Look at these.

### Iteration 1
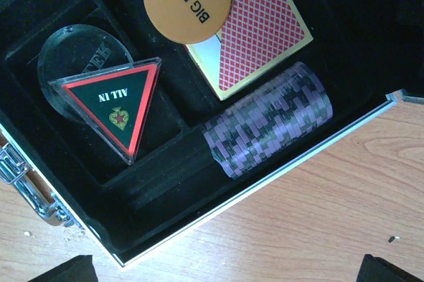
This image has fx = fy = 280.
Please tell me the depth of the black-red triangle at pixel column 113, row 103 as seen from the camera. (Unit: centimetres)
17.8
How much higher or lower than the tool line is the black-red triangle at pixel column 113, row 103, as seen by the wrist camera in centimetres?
up by 3.3
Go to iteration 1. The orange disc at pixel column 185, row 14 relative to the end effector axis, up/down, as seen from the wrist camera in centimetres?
up by 8.3

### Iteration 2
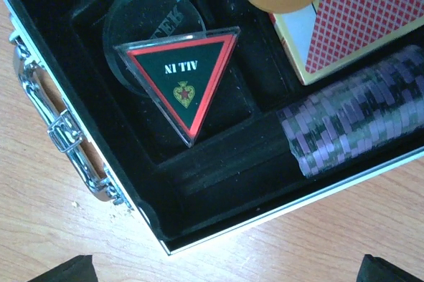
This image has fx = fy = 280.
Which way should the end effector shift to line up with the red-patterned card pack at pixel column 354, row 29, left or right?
right

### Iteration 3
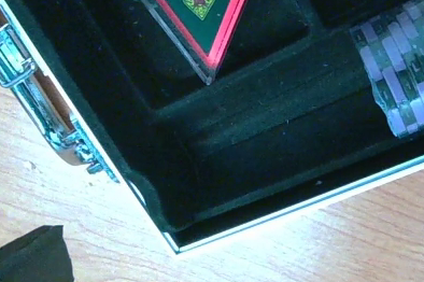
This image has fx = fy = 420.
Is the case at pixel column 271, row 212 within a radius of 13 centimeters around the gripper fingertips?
yes

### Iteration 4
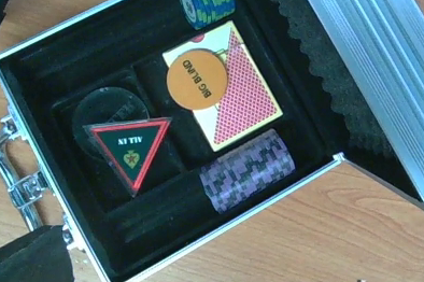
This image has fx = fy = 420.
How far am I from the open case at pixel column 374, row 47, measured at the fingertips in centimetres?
7.8

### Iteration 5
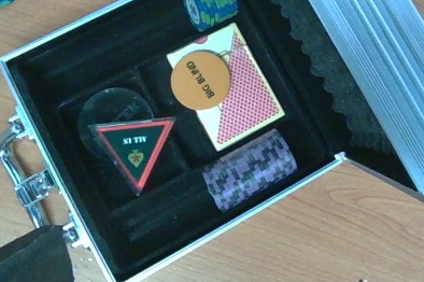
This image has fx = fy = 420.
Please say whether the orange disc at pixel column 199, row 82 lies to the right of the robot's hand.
no
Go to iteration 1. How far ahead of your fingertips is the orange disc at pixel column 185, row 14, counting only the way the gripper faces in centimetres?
10.7
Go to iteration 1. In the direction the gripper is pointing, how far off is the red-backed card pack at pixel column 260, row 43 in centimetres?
10.8
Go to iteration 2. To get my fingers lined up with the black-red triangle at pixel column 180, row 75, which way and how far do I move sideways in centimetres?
left by 2.8
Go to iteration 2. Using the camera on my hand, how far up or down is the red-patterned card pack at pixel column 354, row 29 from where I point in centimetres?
up by 7.5
